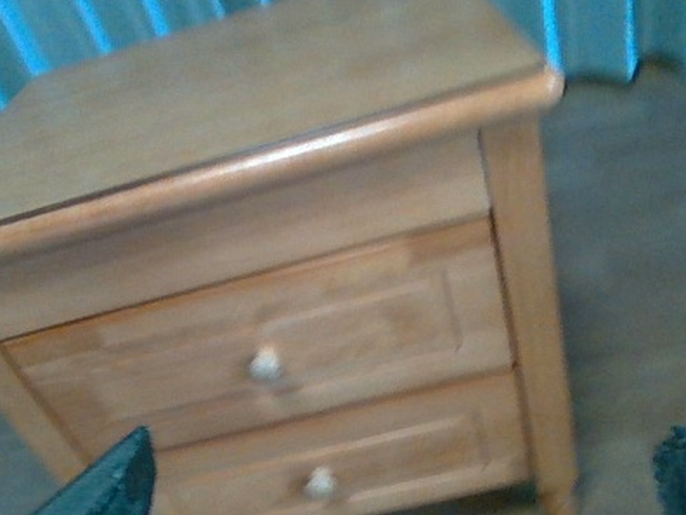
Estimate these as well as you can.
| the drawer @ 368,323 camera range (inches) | 20.3 |
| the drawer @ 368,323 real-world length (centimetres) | 36.9 |
